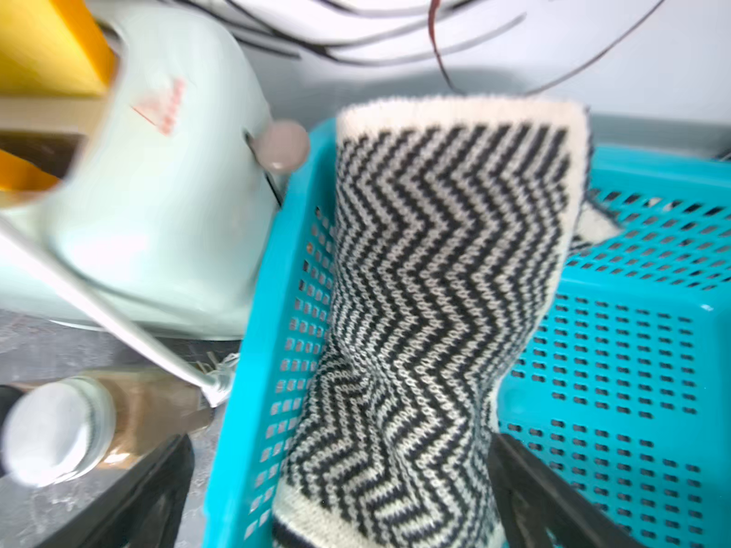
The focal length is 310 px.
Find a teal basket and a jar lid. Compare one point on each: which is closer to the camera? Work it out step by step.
Teal basket: pixel (645, 391), depth ≈ 22.9 cm
Jar lid: pixel (57, 434), depth ≈ 13.9 cm
Comparison: 13.9 < 22.9
Answer: jar lid
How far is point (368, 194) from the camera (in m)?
0.138
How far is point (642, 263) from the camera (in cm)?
22.3
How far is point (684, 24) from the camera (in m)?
0.178
